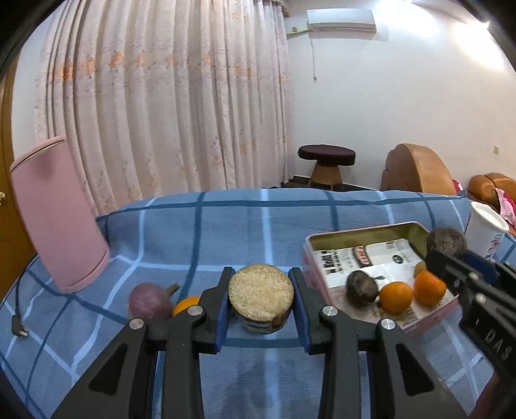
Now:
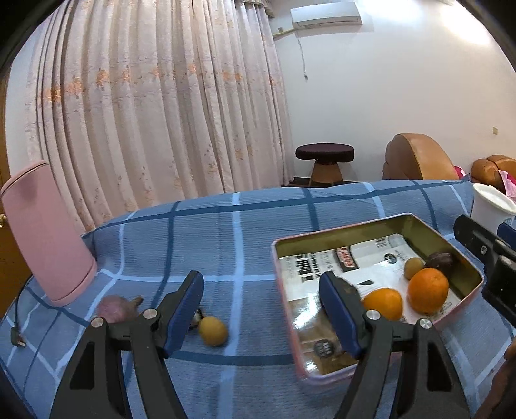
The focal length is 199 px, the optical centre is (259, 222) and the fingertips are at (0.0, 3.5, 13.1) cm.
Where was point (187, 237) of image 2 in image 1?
[216, 228]
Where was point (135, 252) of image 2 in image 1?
[157, 239]
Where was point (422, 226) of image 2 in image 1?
[426, 234]
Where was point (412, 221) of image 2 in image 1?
[417, 229]
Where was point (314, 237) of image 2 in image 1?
[337, 235]
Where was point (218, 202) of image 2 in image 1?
[248, 197]
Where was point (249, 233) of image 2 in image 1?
[277, 227]
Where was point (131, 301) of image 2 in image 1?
[165, 289]
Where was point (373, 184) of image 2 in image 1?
[384, 193]
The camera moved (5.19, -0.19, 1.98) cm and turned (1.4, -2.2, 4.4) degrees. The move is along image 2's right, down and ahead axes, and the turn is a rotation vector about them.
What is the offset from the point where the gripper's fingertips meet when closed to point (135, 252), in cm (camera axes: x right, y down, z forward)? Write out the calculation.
In image 1: (157, 239)
Lens distortion: too large to triangulate
Estimated depth ≈ 27.4 cm
Right of the camera ≈ -20.0 cm
Down from the camera ≈ 4.9 cm
From the fingertips = (right, down, depth) - fingertips = (-20.0, 4.9, 27.4) - (0.0, 3.5, 13.1) = (-20.0, 1.4, 14.3) cm
Between the fingers? no
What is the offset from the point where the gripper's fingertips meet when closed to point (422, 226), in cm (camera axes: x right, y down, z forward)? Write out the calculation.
In image 1: (426, 234)
Lens distortion: too large to triangulate
Estimated depth ≈ 19.2 cm
Right of the camera ≈ 21.0 cm
Down from the camera ≈ 0.5 cm
From the fingertips = (right, down, depth) - fingertips = (21.0, 0.5, 19.2) - (0.0, 3.5, 13.1) = (21.0, -3.0, 6.1) cm
Between the fingers? no
